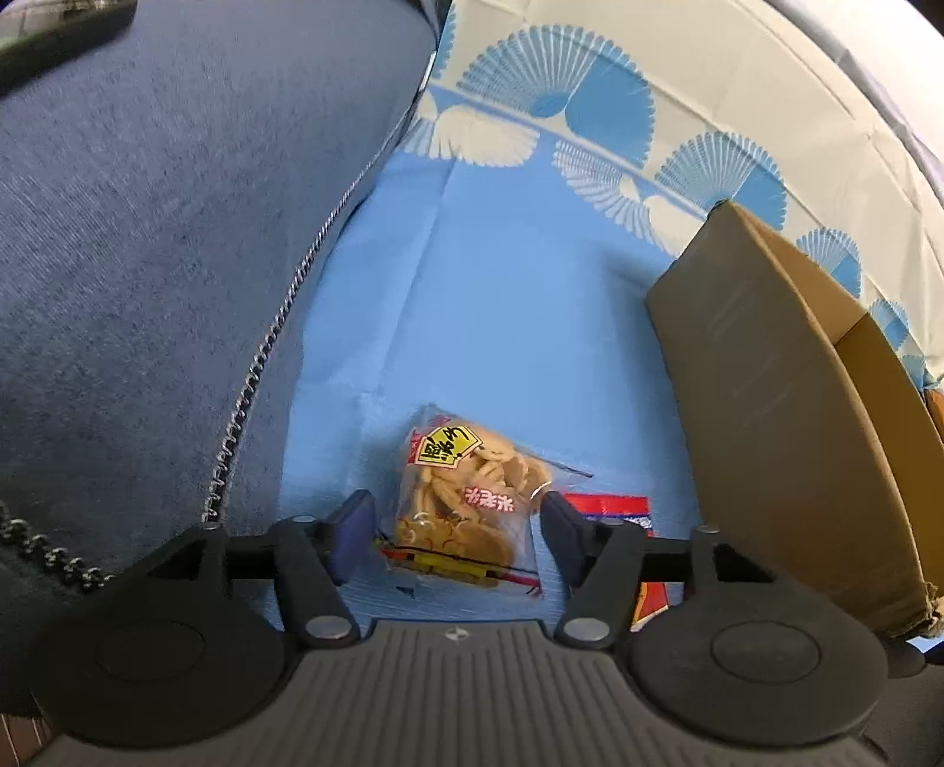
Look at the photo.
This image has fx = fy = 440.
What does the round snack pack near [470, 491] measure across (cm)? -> 4.5
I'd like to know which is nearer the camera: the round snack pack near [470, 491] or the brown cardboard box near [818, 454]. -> round snack pack
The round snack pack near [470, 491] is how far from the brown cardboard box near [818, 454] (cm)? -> 18.7
